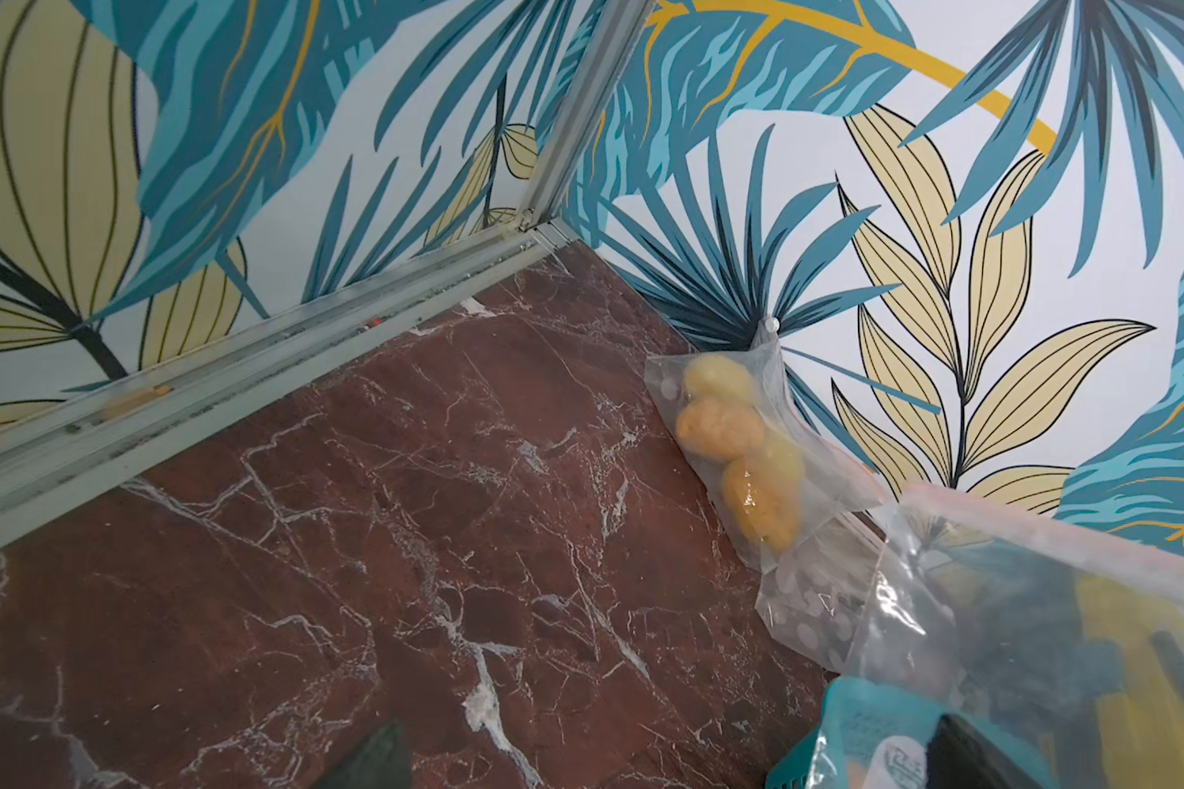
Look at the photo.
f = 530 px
How far does the camera sit from the yellow-orange potato at pixel column 720, row 427? Use a full sentence. From the viewpoint of this photo, the yellow-orange potato at pixel column 720, row 427 is 0.527 m away.
Set the gripper width for the yellow-orange potato at pixel column 720, row 427: how wide is it? Use a full sentence. Edge to edge, the yellow-orange potato at pixel column 720, row 427 spans 0.058 m.
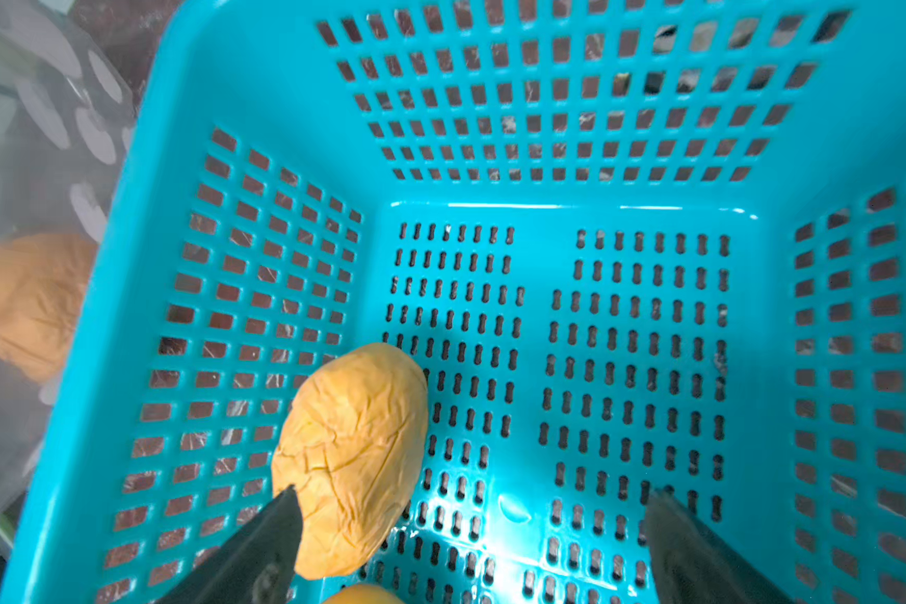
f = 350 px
How far does the camera sit from the basket at pixel column 640, row 209? Use a full sentence. From the viewpoint of this photo, the basket at pixel column 640, row 209 is 0.172 m away.
Set the gripper width for the yellow potato at pixel column 349, row 456: how wide is it? Use a full sentence. Edge to edge, the yellow potato at pixel column 349, row 456 spans 0.058 m.
